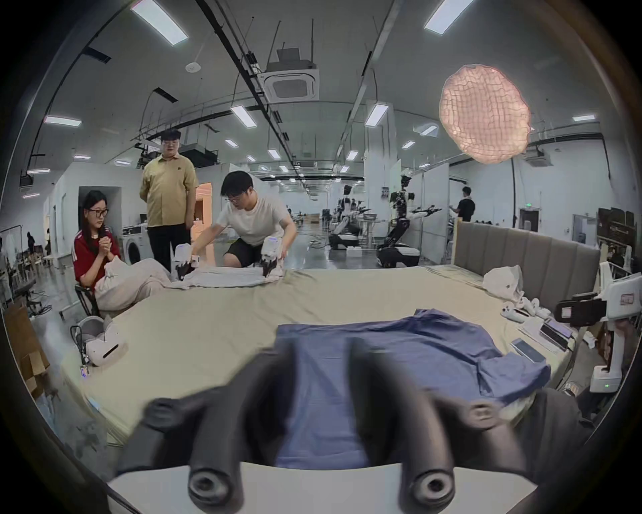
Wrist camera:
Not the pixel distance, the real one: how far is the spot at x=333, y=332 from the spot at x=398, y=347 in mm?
~196 mm
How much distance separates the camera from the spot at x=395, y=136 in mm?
~5342 mm
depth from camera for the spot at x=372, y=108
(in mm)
~3384 mm
